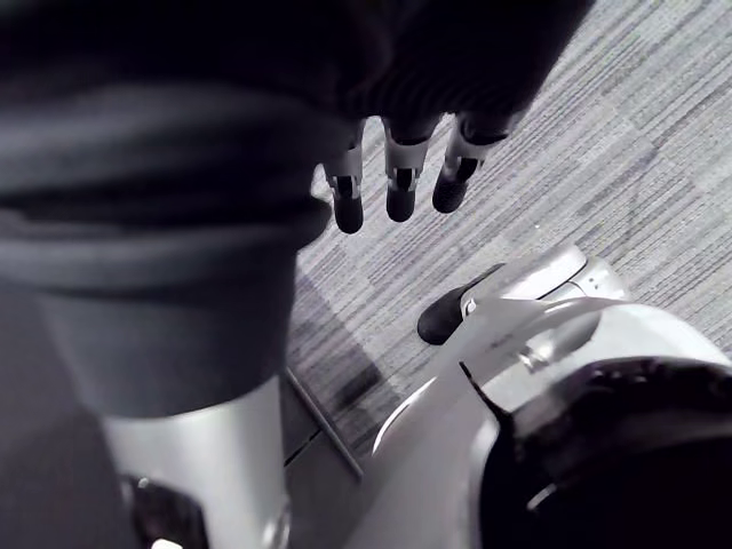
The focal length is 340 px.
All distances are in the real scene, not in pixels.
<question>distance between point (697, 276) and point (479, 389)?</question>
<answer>The actual distance between point (697, 276) and point (479, 389) is close to 593 mm.</answer>
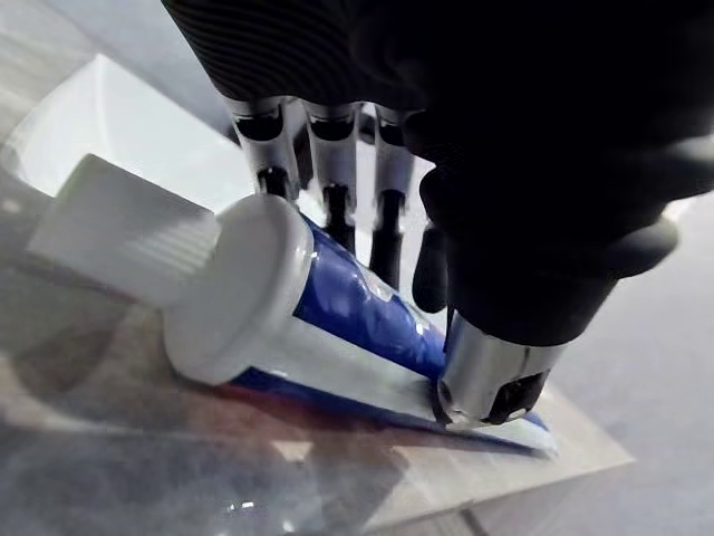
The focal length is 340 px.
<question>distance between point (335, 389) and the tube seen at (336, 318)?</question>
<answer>The actual distance between point (335, 389) and the tube seen at (336, 318) is close to 19 mm.</answer>
